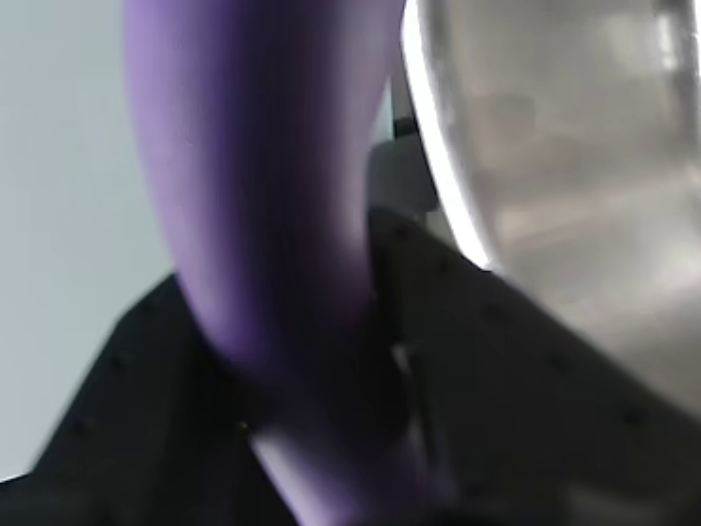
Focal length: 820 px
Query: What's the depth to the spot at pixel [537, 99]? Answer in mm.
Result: 244mm.
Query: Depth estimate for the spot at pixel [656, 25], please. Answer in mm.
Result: 238mm.
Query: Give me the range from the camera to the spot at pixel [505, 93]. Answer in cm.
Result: 24.3cm.
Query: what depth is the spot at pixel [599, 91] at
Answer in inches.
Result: 9.6in.
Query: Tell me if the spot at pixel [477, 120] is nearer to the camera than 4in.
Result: Nope.
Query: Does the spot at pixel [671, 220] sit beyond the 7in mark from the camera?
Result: Yep.
